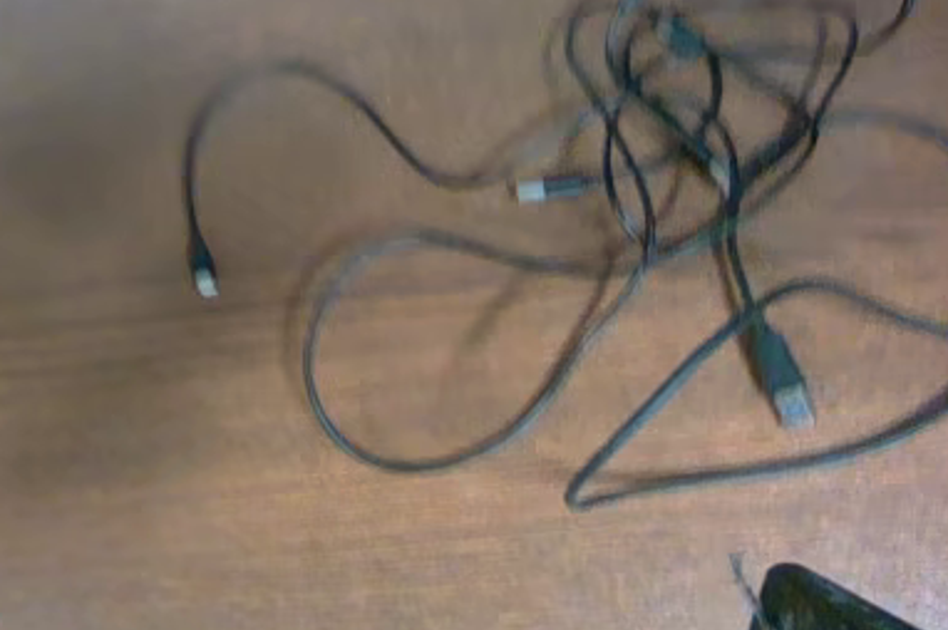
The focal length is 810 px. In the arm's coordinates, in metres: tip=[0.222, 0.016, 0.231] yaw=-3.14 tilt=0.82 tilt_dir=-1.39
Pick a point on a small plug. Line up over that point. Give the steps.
Small plug: pixel (780, 375)
Where the gripper would land: (493, 614)
Gap right in the picture ~ 0.118 m
Gap up in the picture ~ 0.089 m
Picture right, in the arm's axes = (cos(yaw), sin(yaw)) = (cos(-3.14), sin(-3.14)) = (-1.000, -0.002)
Picture up, in the arm's axes = (-sin(yaw), cos(yaw)) = (0.002, -1.000)
Move = gap right * picture right + gap up * picture up = 0.118 * (-1.000, -0.002) + 0.089 * (0.002, -1.000) = (-0.118, -0.089) m
Goal = tip + move = (0.222, 0.016) + (-0.118, -0.089) = (0.104, -0.073) m
Length of the move = sqrt((-0.118)**2 + (-0.089)**2) = 0.148 m
Already lined up (within 0.02 m)? 0.148 >= 0.02, so no
